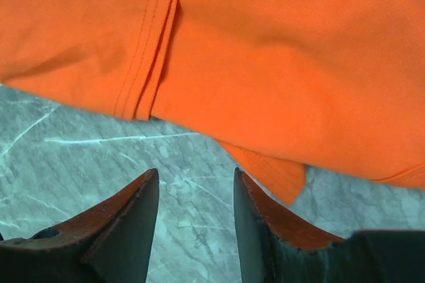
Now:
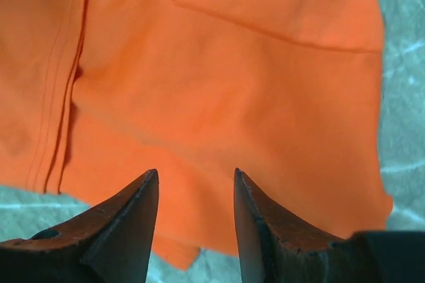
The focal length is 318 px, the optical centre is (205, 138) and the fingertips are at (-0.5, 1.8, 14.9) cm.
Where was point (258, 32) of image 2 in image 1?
out of view
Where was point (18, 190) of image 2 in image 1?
[102, 118]
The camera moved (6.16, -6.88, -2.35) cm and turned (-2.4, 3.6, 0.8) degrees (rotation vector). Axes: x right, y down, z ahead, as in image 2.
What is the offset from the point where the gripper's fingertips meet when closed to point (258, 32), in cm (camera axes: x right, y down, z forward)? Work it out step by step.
Same point in image 1: out of view, so can't triangulate
Depth by eye ≈ 17.3 cm
Right of the camera = (x − centre x) × depth ÷ focal length = (258 − 205) × 17.3 ÷ 318 = 2.9 cm
Down from the camera = (y − centre y) × depth ÷ focal length = (32 − 138) × 17.3 ÷ 318 = -5.8 cm
From the fingertips = (right, down, depth) − fingertips = (2.9, -5.8, 17.3) − (-0.5, 1.8, 14.9) = (3.4, -7.6, 2.4) cm
Between the fingers? no
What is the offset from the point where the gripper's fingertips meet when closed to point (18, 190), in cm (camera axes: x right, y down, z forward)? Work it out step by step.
Same point in image 1: (102, 118)
Lens distortion: small
Without the rotation = (102, 118) rotated by (2.4, -3.6, -0.8) degrees = (79, 106)
Disparity in y = 106 − 190 = -84 px
Pixels from centre = 106 − 138 = -32 px
Depth = (focal length × move down − pixels from centre × move ahead) ÷ disparity = (318 × (-6.88) − (-32) × (-2.35)) ÷ (-84) = (-2187.84 − 75.2) ÷ (-84) = -2263.04 ÷ (-84) = 26.9 cm
Right of the camera ≈ -16.1 cm
Down from the camera ≈ 4.5 cm
From the fingertips = (right, down, depth) − fingertips = (-16.1, 4.5, 26.9) − (-0.5, 1.8, 14.9) = (-15.6, 2.7, 12.0) cm
Between the fingers? no
